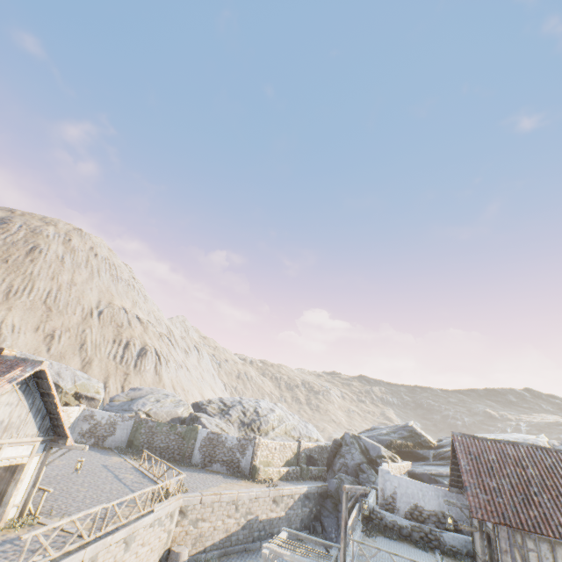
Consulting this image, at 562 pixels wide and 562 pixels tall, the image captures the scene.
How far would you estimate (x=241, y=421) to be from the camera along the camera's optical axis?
3372 cm

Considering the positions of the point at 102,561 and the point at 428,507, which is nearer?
the point at 102,561

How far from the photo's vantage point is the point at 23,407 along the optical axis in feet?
37.0

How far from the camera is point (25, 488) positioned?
11664 mm

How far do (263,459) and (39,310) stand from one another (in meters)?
53.3

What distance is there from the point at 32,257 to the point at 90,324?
22040 mm

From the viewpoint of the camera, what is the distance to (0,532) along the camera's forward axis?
1058 cm

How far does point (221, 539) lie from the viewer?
18.3 meters

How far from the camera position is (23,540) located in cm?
1033

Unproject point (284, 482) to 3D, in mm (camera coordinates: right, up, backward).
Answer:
(350, -17862, -24906)

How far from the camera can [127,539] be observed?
12.7 meters

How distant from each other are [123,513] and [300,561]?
8.81 meters

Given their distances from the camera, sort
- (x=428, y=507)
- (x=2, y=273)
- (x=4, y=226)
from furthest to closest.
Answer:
(x=4, y=226) > (x=2, y=273) > (x=428, y=507)

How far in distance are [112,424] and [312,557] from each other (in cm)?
2343

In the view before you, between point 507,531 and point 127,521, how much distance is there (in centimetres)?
1604

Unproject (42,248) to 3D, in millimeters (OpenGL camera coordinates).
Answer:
(-57429, 7932, -67688)

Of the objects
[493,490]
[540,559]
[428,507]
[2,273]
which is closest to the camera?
[540,559]

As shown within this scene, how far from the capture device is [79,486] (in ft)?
53.6

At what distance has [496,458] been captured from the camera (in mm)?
13648

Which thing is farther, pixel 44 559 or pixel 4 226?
pixel 4 226

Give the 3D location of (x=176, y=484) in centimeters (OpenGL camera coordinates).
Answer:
(-621, -1213, -1677)

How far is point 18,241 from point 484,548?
3565 inches

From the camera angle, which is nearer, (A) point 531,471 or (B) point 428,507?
(A) point 531,471
